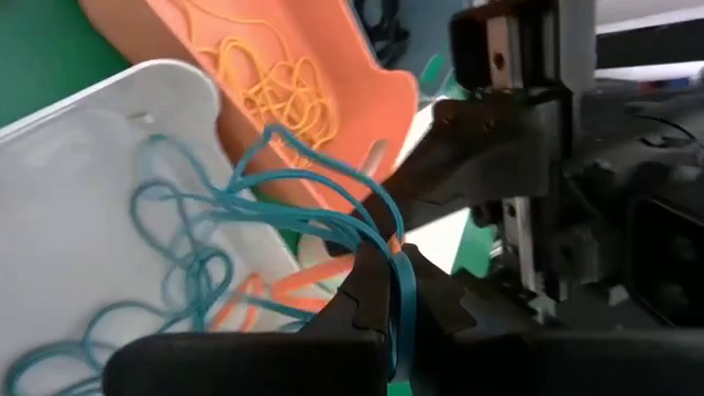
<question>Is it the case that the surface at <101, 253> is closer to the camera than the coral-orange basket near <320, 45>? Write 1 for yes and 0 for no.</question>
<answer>1</answer>
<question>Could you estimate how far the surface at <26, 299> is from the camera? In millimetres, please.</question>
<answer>roughly 161 mm</answer>
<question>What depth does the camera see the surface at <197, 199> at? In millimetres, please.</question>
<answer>roughly 223 mm</answer>
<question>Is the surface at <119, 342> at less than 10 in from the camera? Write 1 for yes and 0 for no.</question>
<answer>1</answer>
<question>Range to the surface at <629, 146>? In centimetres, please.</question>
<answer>roughly 13.7 cm</answer>
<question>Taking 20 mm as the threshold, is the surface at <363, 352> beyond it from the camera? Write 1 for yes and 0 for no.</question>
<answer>1</answer>
